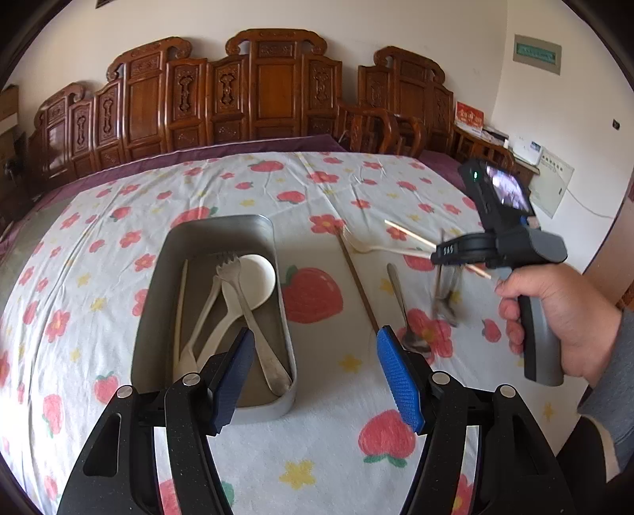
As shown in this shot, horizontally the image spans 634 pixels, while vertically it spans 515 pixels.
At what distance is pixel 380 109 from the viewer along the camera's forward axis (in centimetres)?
71.1

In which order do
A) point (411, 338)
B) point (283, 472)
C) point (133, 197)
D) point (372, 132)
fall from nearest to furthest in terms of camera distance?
1. point (283, 472)
2. point (411, 338)
3. point (133, 197)
4. point (372, 132)

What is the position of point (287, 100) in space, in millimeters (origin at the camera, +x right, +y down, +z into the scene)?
(-145, -852, 1010)

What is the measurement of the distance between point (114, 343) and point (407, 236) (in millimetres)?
421

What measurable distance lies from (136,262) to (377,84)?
4.673ft

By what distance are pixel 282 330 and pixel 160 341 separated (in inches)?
4.56

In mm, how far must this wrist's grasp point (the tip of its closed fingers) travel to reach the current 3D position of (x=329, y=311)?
118

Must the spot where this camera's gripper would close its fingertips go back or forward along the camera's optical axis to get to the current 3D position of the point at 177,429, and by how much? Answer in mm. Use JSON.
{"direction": "back", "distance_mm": 81}

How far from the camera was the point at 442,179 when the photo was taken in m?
0.60

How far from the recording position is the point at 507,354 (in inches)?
8.43

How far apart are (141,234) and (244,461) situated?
351mm

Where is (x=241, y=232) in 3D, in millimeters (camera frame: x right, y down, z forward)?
(-90, -44, 277)

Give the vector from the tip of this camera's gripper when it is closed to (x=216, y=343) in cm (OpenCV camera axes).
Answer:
(-8.3, 2.6, 5.3)

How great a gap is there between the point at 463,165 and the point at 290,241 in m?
0.23

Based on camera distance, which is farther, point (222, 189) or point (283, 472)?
point (222, 189)

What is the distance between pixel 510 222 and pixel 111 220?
1.933 ft

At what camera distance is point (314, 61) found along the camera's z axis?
0.91m

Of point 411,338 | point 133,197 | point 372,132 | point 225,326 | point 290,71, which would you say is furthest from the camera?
point 290,71

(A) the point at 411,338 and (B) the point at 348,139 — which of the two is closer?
(A) the point at 411,338

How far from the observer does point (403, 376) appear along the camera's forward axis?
0.08m

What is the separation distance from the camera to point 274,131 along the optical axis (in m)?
1.08

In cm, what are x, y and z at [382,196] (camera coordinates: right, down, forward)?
(12.8, -14.3, 45.1)

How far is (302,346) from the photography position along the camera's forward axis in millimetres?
217

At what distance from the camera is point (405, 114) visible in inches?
45.80

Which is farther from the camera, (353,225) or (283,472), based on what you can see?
(353,225)

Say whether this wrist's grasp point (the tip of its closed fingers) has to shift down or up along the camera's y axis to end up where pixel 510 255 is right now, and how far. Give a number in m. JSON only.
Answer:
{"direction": "up", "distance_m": 0.046}

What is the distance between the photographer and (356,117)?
896mm
